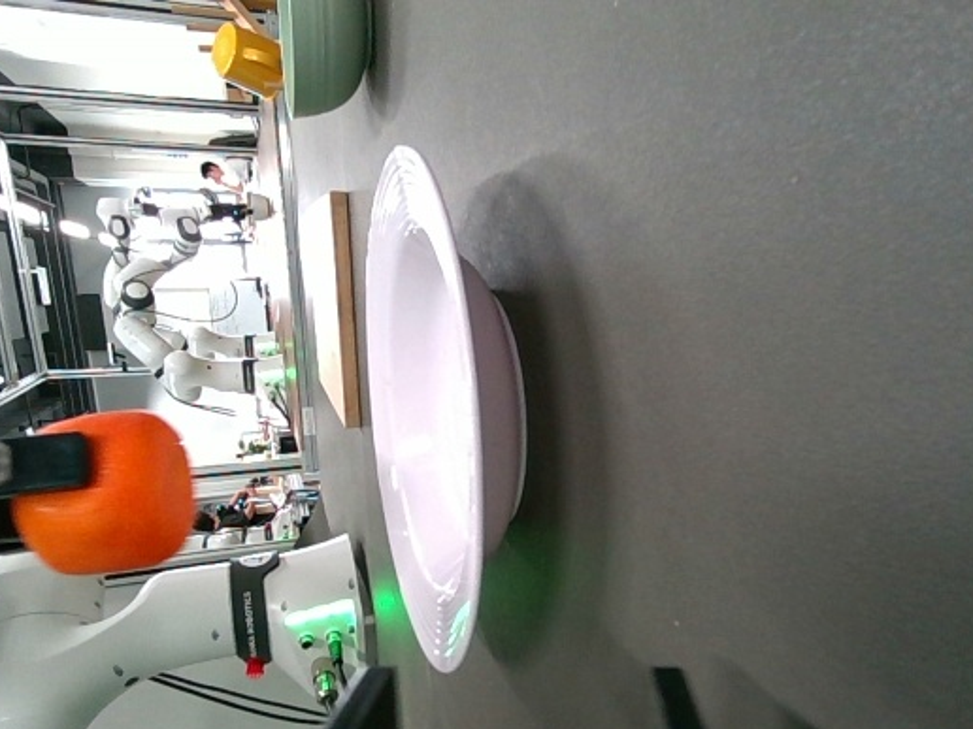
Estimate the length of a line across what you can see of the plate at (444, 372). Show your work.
Physical size ≈ 16.4 cm
Opposite edges: (426, 164), (467, 648)
Size in pixels = √((467 − 426)² + (648 − 164)²) = 486 px
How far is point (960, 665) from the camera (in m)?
0.110
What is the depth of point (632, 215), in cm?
19.0
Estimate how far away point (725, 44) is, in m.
0.149
